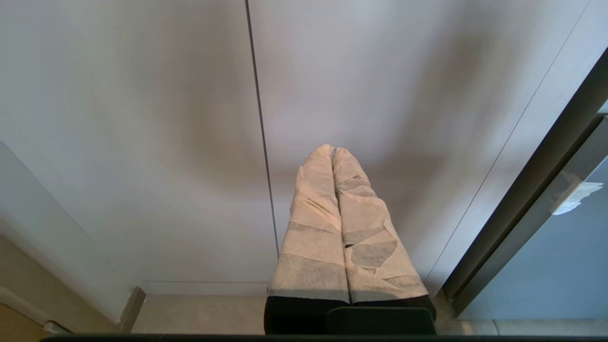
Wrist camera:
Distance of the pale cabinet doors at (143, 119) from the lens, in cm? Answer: Depth: 50.2 centimetres.
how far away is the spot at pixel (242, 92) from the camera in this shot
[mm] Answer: The depth is 471 millimetres.
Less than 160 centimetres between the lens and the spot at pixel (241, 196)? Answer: Yes.
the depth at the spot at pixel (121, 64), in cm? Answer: The depth is 43.5 centimetres.
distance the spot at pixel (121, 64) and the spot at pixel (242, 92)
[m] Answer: It's about 0.171 metres.
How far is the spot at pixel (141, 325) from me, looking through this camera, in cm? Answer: Roughly 94.2 centimetres.
